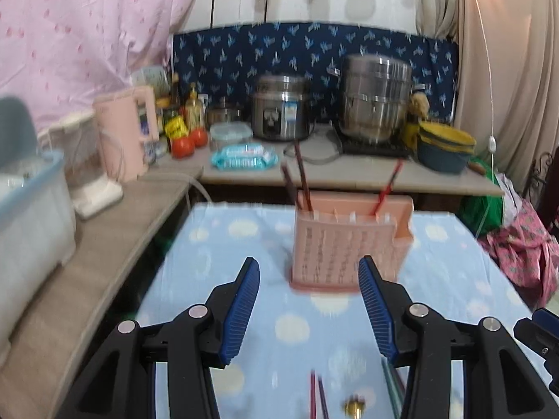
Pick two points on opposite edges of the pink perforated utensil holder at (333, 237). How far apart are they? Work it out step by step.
Real size ~ 15.8 cm
Edges: (349, 292), (354, 193)
Size in the image = sqrt((354 - 349)**2 + (292 - 193)**2) = 99 px
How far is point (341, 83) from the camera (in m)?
0.883
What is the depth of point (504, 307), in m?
0.342
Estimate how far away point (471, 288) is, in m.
0.392
